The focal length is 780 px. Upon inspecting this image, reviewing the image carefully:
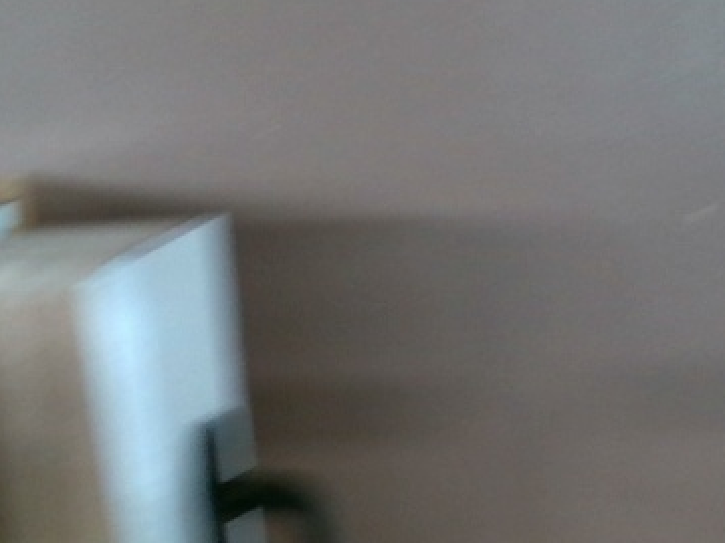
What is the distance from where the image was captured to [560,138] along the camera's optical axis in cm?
34.3

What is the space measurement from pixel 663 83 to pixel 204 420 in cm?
23.5

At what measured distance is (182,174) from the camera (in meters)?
0.363

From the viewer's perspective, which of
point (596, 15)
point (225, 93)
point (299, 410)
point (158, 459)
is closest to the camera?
point (158, 459)

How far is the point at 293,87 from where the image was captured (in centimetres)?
35.2

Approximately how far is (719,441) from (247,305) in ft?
0.767

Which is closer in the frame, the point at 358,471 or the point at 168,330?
the point at 168,330

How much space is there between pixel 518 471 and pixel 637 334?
8.8cm

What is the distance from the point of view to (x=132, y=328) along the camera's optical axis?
9.31 inches

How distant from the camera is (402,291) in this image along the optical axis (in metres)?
0.363

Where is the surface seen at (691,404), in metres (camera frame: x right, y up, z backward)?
(0.155, -0.063, -0.357)

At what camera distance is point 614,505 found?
371 mm

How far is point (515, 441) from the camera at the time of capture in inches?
14.59

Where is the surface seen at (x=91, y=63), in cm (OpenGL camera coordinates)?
(-11.9, 9.1, -35.6)

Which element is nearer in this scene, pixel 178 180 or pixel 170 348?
pixel 170 348

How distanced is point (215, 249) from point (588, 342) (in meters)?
0.177

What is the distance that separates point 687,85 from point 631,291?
0.092 meters

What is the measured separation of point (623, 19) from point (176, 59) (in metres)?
0.193

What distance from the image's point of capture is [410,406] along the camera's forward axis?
0.373 metres

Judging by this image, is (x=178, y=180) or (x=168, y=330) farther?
(x=178, y=180)

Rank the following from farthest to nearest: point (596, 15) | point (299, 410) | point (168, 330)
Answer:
point (299, 410), point (596, 15), point (168, 330)

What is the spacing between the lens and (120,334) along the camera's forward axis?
23.1cm

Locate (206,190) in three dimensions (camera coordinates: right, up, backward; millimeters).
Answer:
(-70, 36, -364)
